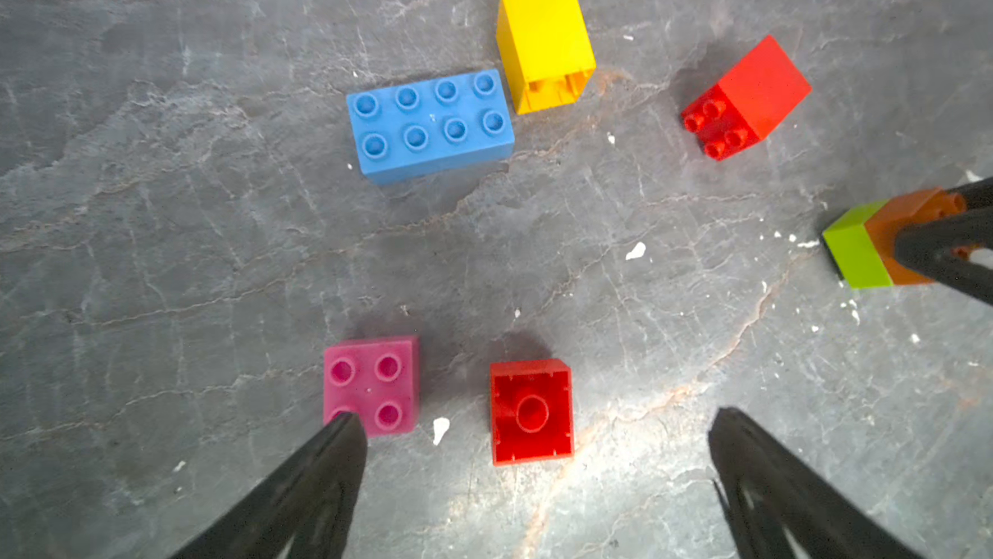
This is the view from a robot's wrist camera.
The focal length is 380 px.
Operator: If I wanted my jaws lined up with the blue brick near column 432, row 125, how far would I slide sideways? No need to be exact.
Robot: 4 cm to the left
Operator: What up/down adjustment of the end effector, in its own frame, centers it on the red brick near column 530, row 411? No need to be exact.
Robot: 4 cm down
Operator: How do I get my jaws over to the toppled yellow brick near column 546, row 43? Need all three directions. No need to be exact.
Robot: 0 cm to the right, 8 cm up and 11 cm forward
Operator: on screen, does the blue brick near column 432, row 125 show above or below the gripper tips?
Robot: above
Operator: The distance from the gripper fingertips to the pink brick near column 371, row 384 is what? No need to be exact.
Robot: 8 cm
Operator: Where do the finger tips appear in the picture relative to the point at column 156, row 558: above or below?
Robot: above
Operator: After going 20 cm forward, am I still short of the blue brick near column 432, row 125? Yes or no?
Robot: no
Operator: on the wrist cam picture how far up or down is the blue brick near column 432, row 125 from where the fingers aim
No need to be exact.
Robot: 5 cm up
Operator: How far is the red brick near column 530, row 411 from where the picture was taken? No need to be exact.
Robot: 15 cm
